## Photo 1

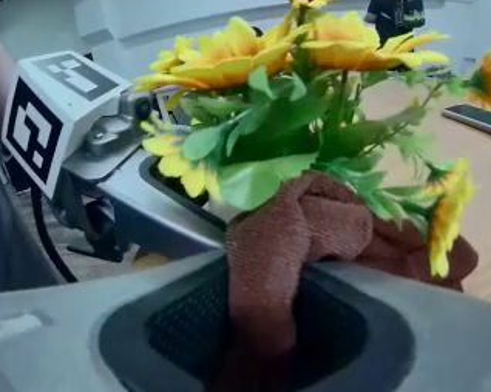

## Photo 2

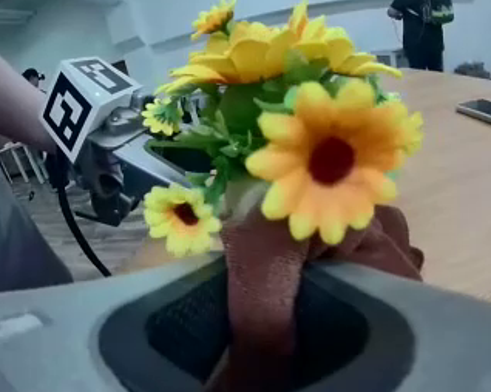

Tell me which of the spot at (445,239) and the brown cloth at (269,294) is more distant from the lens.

the spot at (445,239)

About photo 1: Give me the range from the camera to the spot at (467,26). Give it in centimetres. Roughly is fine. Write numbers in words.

two hundred seventeen centimetres

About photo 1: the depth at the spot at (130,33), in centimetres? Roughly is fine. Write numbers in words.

two hundred thirty-two centimetres

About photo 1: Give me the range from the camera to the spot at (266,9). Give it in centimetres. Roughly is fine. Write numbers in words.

two hundred twenty-five centimetres

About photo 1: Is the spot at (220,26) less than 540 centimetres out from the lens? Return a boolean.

true

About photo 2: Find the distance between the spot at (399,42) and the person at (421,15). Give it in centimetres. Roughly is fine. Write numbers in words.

ninety centimetres

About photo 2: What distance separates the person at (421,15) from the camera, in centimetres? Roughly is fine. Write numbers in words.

one hundred forty-eight centimetres

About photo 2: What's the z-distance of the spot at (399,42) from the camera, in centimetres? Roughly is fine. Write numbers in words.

two hundred twenty-eight centimetres

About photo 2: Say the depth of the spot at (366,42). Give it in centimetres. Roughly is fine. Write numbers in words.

two hundred thirty-four centimetres

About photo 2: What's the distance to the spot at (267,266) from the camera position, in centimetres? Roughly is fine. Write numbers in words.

ten centimetres

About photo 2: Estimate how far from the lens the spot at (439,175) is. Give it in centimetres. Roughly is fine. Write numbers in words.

twenty-two centimetres

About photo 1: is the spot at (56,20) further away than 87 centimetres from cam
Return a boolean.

true

